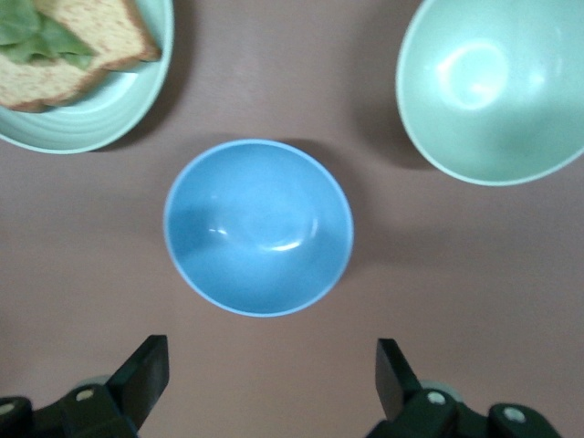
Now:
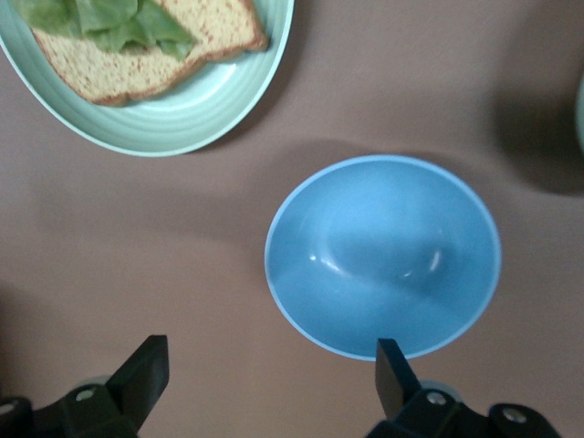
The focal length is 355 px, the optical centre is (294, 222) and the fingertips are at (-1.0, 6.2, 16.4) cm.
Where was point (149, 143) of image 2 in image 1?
[65, 143]
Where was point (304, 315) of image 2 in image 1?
[213, 287]
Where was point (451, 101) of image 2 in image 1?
[317, 97]
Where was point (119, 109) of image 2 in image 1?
[37, 114]
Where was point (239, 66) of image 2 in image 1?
[139, 74]
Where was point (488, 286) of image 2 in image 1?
[346, 248]
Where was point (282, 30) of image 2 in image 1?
[165, 43]
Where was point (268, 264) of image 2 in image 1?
[169, 240]
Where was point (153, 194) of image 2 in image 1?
[76, 189]
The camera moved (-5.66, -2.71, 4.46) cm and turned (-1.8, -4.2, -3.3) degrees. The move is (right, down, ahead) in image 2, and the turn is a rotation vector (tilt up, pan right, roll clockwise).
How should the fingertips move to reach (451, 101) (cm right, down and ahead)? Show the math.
Same point in image 1: (317, 97)
Lens distortion: small
Corrected for the turn = (317, 97) rotated by (1.8, 4.2, 3.3) degrees = (351, 86)
Parallax in x = 351 - 451 = -100 px
Pixels from centre = 351 - 294 = 57 px
Depth = (focal length * move right - pixels from centre * move ahead) / parallax = (355 * (-5.66) - 57 * 4.46) / (-100) = (-2009.3 - 254.22) / (-100) = -2263.52 / (-100) = 22.6 cm
Right of the camera = (x - centre x) * depth / focal length = (451 - 294) * 22.6 / 355 = 10.0 cm
Down from the camera = (y - centre y) * depth / focal length = (101 - 222) * 22.6 / 355 = -7.7 cm
Offset = (right, down, depth) - fingertips = (10.0, -7.7, 22.6) - (-1.0, 6.2, 16.4) = (11.0, -13.9, 6.2) cm
Would the fingertips close on that exact spot? no
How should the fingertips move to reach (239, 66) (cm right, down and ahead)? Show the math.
Same point in image 1: (139, 74)
Lens distortion: small
Corrected for the turn = (139, 74) rotated by (1.8, 4.2, 3.3) degrees = (176, 57)
Parallax in x = 176 - 239 = -63 px
Pixels from centre = 176 - 294 = -118 px
Depth = (focal length * move right - pixels from centre * move ahead) / parallax = (355 * (-5.66) - (-118) * 4.46) / (-63) = (-2009.3 - (-526.28)) / (-63) = -1483.02 / (-63) = 23.5 cm
Right of the camera: about -3.7 cm
Down from the camera: about -10.5 cm
Offset = (right, down, depth) - fingertips = (-3.7, -10.5, 23.5) - (-1.0, 6.2, 16.4) = (-2.7, -16.7, 7.1) cm
Would the fingertips close on that exact spot? no
